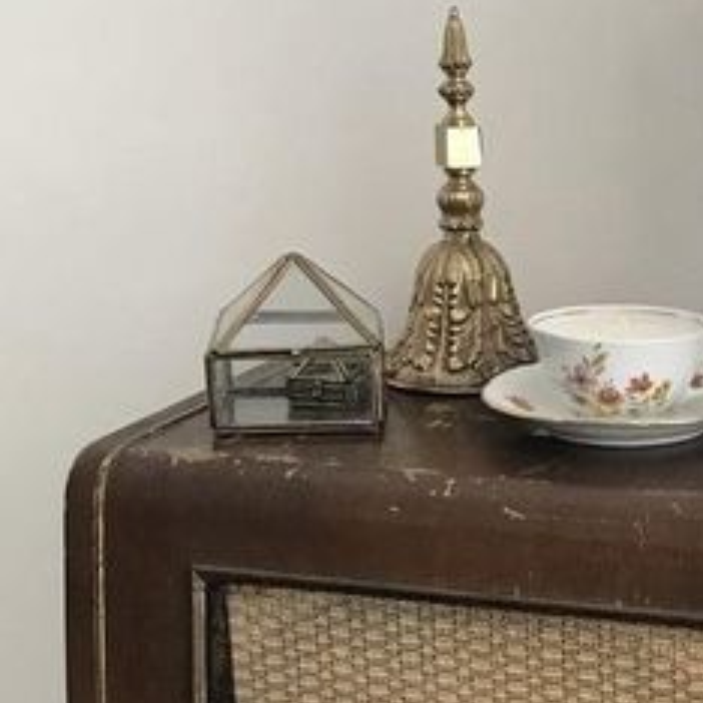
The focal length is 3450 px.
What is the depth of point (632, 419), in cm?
158.6
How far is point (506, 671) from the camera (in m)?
1.571
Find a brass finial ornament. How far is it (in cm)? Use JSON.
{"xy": [458, 262], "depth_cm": 170.5}
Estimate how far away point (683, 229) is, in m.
1.810
